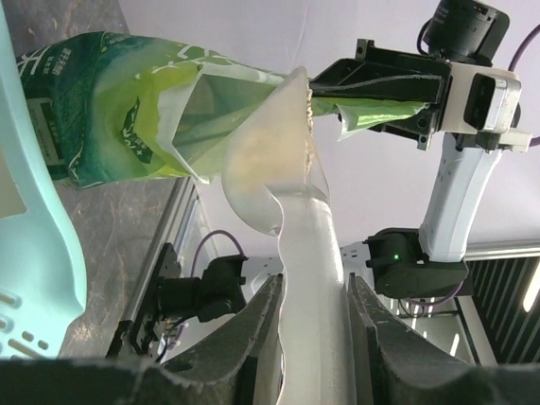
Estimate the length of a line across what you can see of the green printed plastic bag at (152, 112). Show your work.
True size ~ 10.4 cm
Edge pixels: (148, 38), (156, 177)
Size in the image = sqrt((156 - 148)**2 + (177 - 38)**2) = 139 px
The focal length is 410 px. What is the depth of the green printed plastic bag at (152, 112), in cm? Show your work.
Depth = focal length * true size / size in the image = 410 * 10.4 / 139 = 30.7 cm
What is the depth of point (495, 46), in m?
0.415
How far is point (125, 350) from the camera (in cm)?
53.7
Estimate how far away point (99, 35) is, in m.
0.308
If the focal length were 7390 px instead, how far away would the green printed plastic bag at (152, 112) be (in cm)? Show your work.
Depth = focal length * true size / size in the image = 7390 * 10.4 / 139 = 552.9 cm
